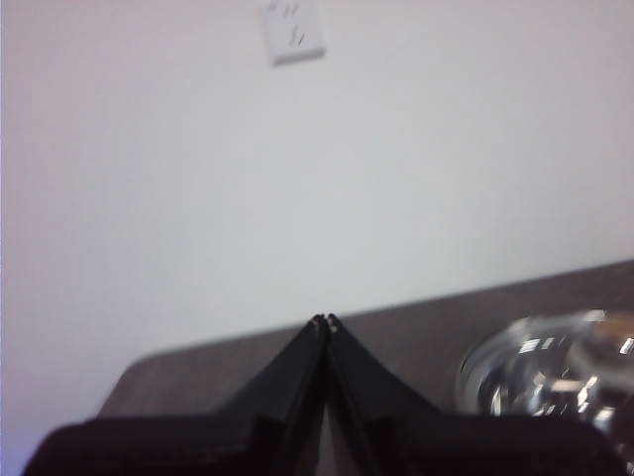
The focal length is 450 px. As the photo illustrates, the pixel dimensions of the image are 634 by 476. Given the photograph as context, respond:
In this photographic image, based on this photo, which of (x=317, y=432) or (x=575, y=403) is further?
(x=575, y=403)

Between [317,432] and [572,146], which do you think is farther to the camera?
[572,146]

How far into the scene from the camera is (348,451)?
0.296 ft

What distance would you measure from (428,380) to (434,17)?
22.87 inches

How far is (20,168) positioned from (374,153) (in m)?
0.601

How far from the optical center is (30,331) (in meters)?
0.822

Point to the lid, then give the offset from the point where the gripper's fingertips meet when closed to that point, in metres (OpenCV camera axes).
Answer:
(545, 381), offset (0.211, 0.109, 0.299)

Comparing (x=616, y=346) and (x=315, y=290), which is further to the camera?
(x=315, y=290)

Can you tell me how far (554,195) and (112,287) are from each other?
0.841m

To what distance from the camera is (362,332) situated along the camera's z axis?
805 mm

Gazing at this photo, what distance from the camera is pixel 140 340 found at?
2.807 feet

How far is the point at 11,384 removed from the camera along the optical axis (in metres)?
0.840

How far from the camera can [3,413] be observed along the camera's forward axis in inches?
33.42

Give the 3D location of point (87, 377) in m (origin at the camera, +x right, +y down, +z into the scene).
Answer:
(-0.448, 0.263, 0.856)

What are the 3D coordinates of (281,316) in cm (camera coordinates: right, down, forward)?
(-8.3, 15.3, 88.0)

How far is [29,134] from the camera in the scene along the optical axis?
740 mm

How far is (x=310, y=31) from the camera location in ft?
2.425

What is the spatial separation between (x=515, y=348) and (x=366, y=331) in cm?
38.8
